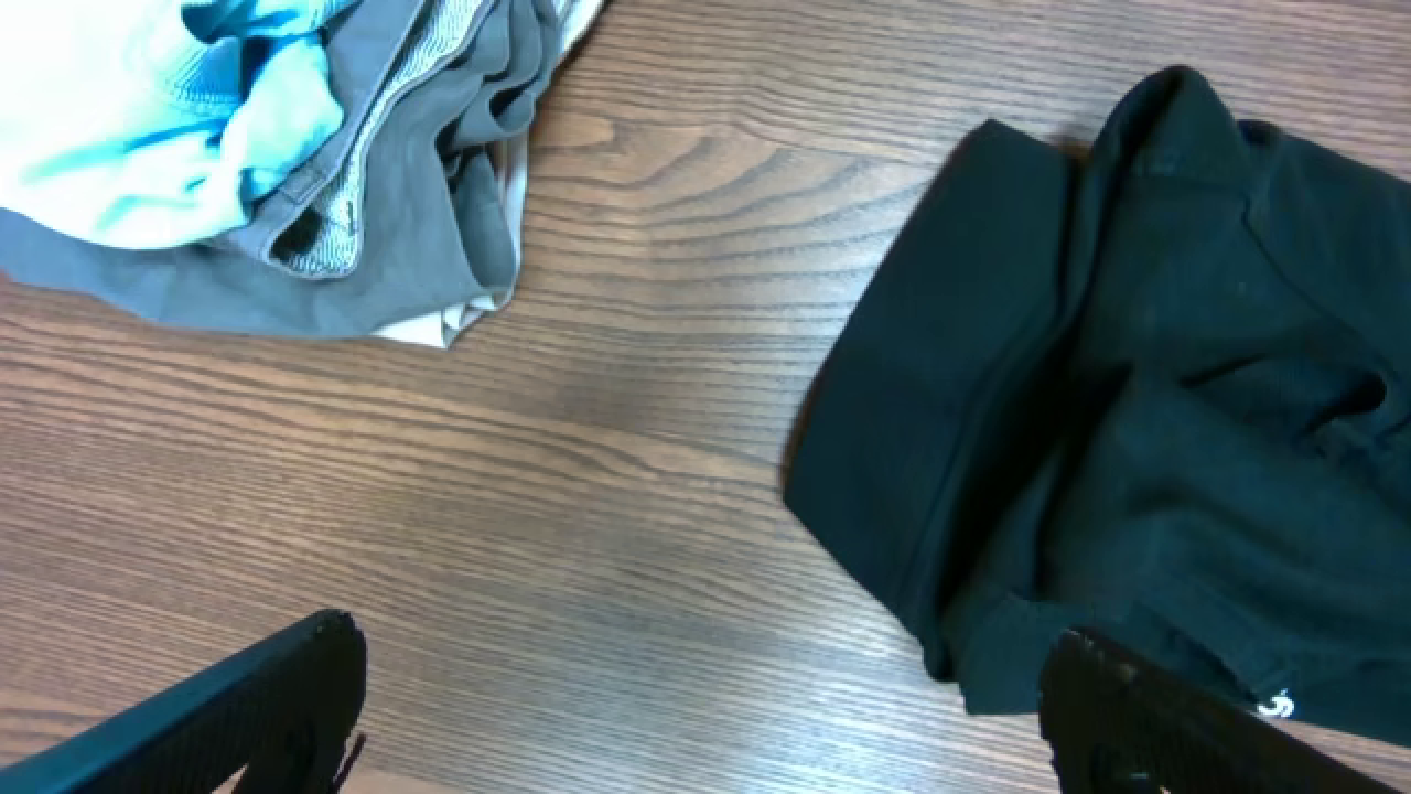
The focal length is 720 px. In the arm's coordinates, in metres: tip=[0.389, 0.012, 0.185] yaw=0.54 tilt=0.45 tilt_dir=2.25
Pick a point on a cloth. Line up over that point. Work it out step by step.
Cloth: at (1105, 455)
Where the gripper would land: (737, 478)
Error right in the image ≈ 0.112 m
Error up in the image ≈ 0.017 m
Image right, in the arm's axes = (cos(yaw), sin(yaw)) = (cos(0.54), sin(0.54)) = (0.858, 0.514)
Image up, in the arm's axes = (-sin(yaw), cos(yaw)) = (-0.514, 0.858)
Move = error right · image right + error up · image up = 0.112 · (0.858, 0.514) + 0.017 · (-0.514, 0.858) = (0.087, 0.072) m
Goal = tip + move = (0.389, 0.012) + (0.087, 0.072) = (0.476, 0.084) m
Distance to move = √(0.087² + 0.072²) = 0.113 m
Lined up before moving (within 0.02 m)? 0.113 ≥ 0.02, so no
